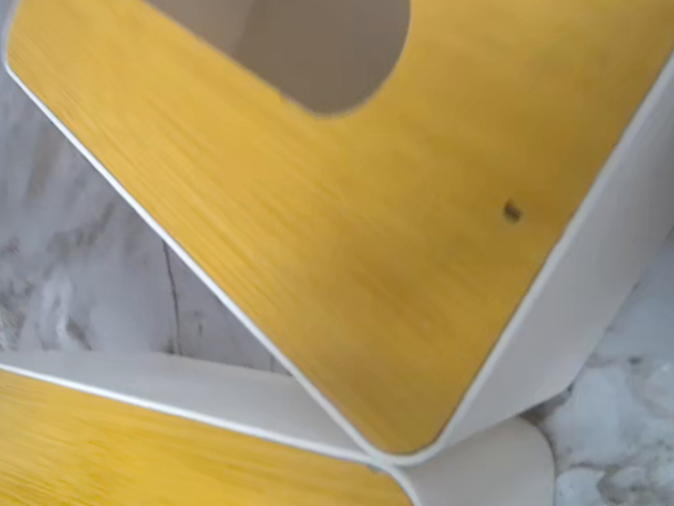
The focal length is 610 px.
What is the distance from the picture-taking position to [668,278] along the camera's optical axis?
0.18 meters

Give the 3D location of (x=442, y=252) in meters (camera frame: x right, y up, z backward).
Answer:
(0.020, 0.000, -0.116)

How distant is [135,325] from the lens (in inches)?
12.42

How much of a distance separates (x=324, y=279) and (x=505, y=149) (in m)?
0.04

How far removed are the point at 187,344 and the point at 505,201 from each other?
0.21 meters

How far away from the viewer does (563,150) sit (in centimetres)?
10.5

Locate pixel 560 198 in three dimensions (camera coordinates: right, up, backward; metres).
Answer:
(0.039, 0.009, -0.104)

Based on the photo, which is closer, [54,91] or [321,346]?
[321,346]

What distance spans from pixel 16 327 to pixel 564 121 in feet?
1.21

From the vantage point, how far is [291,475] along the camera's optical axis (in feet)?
0.43

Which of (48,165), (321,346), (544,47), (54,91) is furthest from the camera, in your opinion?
(48,165)

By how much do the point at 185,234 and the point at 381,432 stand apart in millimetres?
72

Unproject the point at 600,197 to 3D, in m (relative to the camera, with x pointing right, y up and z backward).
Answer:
(0.045, 0.009, -0.103)

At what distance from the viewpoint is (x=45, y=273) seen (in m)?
0.37

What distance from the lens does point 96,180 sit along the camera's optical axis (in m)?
0.35

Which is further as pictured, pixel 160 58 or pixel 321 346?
pixel 160 58

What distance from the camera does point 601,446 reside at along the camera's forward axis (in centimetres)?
18.2

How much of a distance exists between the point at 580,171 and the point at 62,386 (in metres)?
0.15

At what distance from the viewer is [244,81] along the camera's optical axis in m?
0.15

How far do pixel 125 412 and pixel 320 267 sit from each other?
2.81 inches

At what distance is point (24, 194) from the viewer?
391mm

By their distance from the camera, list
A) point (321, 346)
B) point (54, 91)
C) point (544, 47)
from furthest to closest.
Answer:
point (54, 91)
point (321, 346)
point (544, 47)

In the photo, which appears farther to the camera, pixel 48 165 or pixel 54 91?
pixel 48 165
